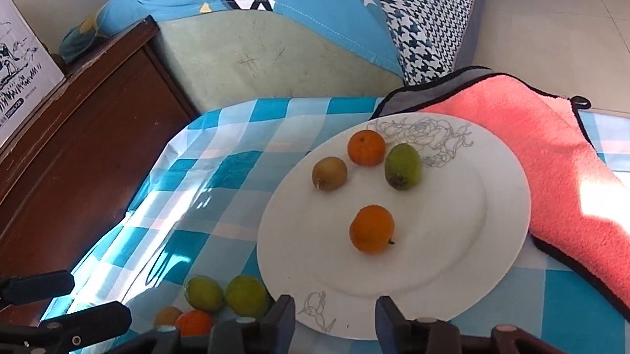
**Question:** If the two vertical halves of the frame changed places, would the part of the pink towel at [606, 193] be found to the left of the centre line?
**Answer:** yes

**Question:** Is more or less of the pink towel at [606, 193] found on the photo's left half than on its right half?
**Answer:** less

